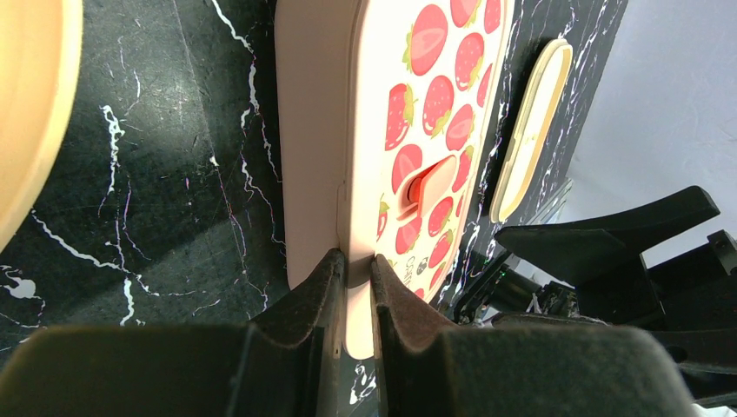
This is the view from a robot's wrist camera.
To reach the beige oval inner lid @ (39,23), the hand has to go left.
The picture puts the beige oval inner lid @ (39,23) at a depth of 7.3cm.
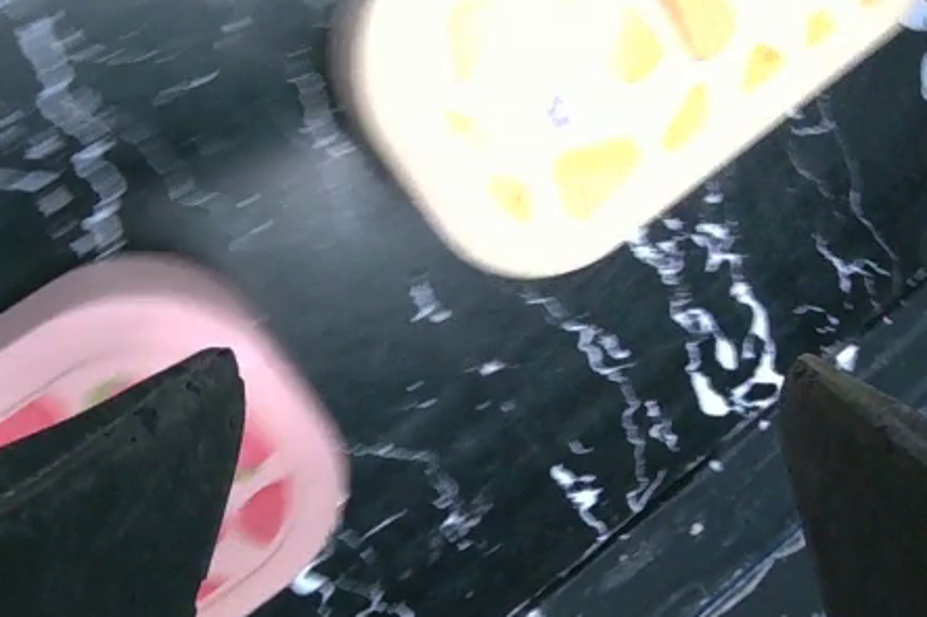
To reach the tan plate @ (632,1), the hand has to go right.
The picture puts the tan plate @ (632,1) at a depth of 24.4cm.
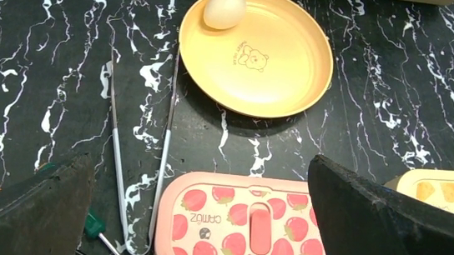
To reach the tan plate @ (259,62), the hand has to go right.
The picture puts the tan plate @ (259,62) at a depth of 46.9cm.
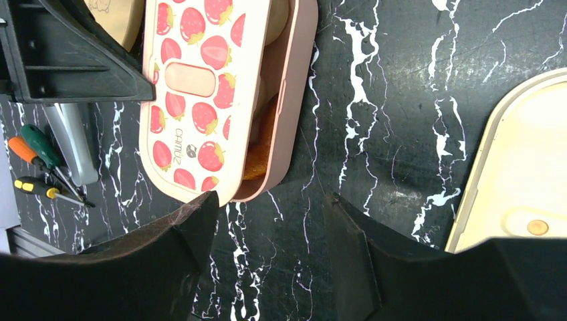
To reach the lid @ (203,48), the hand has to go left.
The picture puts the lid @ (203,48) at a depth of 19.5cm.
